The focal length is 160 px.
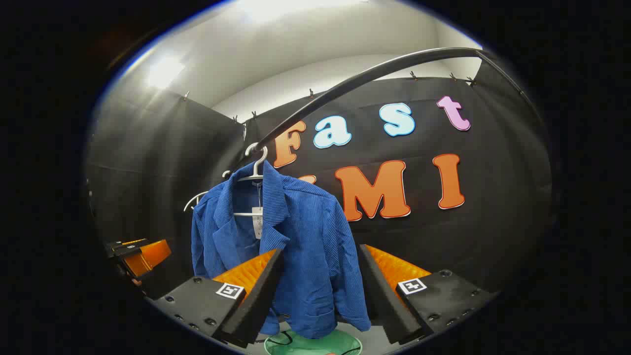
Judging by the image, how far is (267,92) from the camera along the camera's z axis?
4.978 ft

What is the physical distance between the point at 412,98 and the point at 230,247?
3.935 feet

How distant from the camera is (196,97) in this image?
157.9 centimetres

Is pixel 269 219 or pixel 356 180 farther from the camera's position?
pixel 356 180

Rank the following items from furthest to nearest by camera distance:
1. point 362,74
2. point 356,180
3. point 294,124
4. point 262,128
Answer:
point 262,128 → point 356,180 → point 294,124 → point 362,74

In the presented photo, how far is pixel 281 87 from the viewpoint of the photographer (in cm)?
144.5

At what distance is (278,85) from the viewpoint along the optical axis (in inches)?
57.99

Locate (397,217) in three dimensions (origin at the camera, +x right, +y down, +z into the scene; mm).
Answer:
(419, 213, 732)

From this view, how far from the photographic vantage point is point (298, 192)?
36.3cm

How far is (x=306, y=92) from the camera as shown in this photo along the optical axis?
3.786ft

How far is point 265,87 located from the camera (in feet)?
5.13

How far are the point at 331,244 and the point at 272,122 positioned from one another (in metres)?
1.20

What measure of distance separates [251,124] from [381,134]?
1140 mm

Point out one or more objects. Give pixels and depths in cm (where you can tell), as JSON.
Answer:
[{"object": "rail", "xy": [354, 81], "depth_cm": 16.5}, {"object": "green laundry hamper", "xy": [316, 342]}]

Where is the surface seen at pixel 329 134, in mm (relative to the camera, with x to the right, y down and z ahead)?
(78, -339, 975)

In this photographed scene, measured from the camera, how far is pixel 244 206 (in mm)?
390

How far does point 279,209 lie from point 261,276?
242 millimetres

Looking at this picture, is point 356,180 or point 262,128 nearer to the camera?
point 356,180
